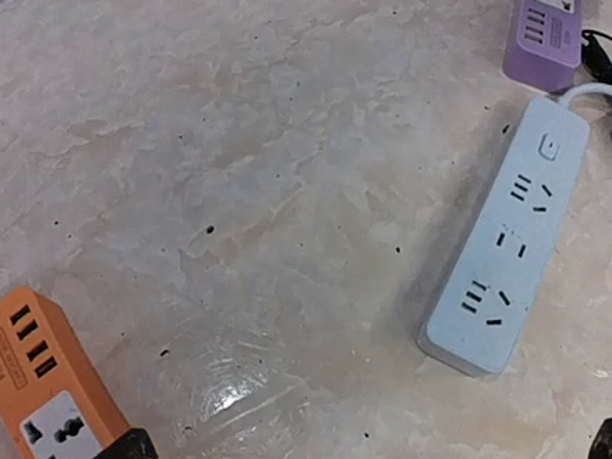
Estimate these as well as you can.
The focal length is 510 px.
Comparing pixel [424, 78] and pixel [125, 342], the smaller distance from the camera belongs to pixel [125, 342].
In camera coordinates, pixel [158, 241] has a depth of 10.9 inches.
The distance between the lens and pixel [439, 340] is 8.8 inches.
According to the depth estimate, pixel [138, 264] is 10.7 inches from the camera.
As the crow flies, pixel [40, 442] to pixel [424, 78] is 12.3 inches.
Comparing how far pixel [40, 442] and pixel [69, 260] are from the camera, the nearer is pixel [40, 442].
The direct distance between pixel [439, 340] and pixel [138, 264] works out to 6.5 inches.
